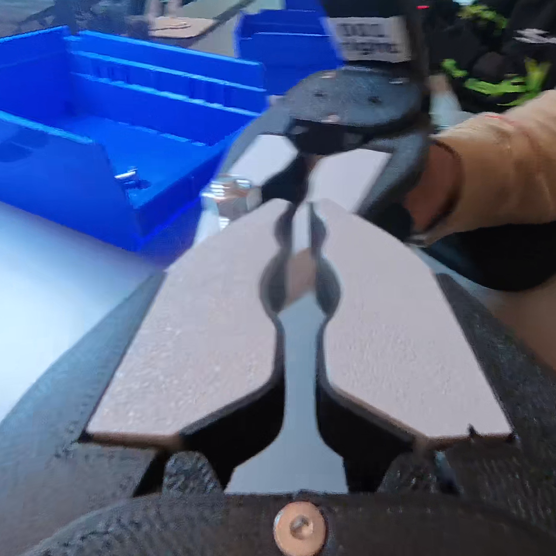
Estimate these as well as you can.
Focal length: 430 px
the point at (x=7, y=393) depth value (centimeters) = 26.9
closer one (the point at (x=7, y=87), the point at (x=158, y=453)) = point at (x=158, y=453)
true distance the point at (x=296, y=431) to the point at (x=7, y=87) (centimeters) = 49.4
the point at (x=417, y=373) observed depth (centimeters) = 7.4
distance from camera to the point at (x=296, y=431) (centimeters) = 25.0
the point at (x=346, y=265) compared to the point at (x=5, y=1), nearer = point at (x=346, y=265)
